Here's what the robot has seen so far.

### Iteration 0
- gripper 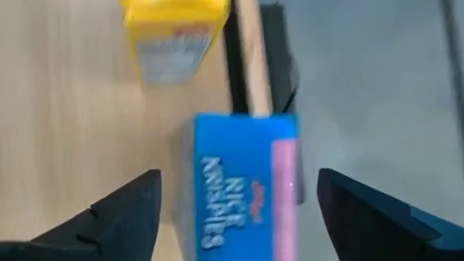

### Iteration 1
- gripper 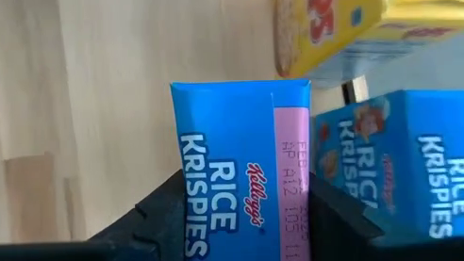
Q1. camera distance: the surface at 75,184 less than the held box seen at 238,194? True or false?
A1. false

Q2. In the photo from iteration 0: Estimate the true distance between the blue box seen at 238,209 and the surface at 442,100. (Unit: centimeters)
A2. 168.3

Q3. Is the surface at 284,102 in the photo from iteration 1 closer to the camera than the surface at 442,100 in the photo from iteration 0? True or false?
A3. true

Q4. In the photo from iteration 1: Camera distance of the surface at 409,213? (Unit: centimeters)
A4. 11.0

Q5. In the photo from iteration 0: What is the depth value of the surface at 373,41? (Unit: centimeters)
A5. 138.7

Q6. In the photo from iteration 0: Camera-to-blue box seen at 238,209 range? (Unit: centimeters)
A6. 11.9

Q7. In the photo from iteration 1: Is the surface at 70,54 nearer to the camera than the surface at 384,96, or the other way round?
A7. surface at 384,96

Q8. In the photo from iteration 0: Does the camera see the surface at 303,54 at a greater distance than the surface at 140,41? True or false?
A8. true

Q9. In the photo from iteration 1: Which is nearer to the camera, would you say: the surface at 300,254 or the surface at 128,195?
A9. surface at 300,254

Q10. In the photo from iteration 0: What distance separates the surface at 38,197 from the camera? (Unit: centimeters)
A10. 21.0

